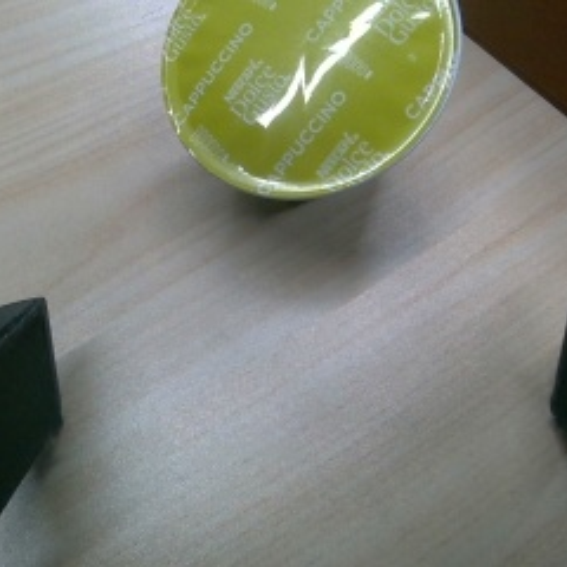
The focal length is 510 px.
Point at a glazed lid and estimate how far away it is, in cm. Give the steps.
Pixel: (305, 81)
Endpoints: (166, 99), (445, 99)
Size in pixels = 445 - 166 = 279 px
True size ~ 5.1 cm
Depth = focal length * true size / size in pixels = 510 * 5.1 / 279 = 9.3 cm
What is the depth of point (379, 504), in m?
0.093
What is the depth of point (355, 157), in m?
0.089
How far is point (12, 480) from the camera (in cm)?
7.3
